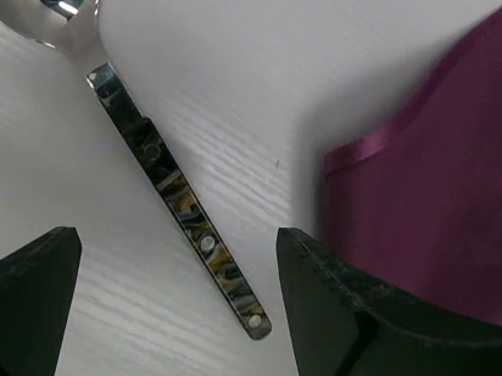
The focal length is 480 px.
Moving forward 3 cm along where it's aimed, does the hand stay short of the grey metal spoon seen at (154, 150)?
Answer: Yep.
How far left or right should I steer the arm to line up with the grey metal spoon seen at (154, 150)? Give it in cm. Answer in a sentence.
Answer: The lateral offset of the grey metal spoon seen at (154, 150) from the gripper fingertips is 0.9 cm left.
